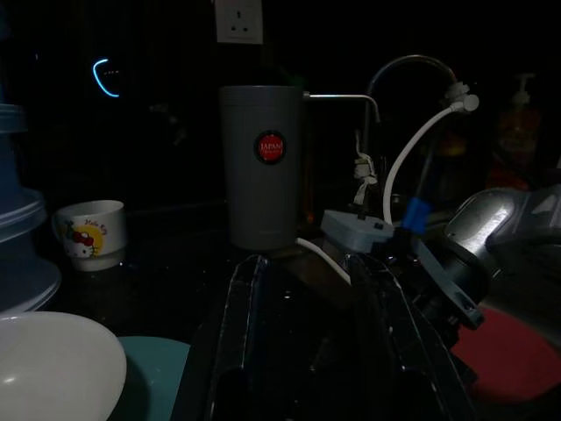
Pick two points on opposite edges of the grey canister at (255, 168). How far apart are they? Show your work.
Actual size ≈ 11.3 cm
Edge pixels: (224, 168), (299, 168)
Apparent size = 299 - 224 = 75 px
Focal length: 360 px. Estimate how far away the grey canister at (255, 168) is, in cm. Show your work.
Depth = focal length * actual size / apparent size = 360 * 11.3 / 75 = 54.2 cm
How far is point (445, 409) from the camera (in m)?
0.063
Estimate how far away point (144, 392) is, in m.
0.278
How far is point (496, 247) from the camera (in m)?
0.251
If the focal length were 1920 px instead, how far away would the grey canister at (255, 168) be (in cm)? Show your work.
Depth = focal length * actual size / apparent size = 1920 * 11.3 / 75 = 289.3 cm
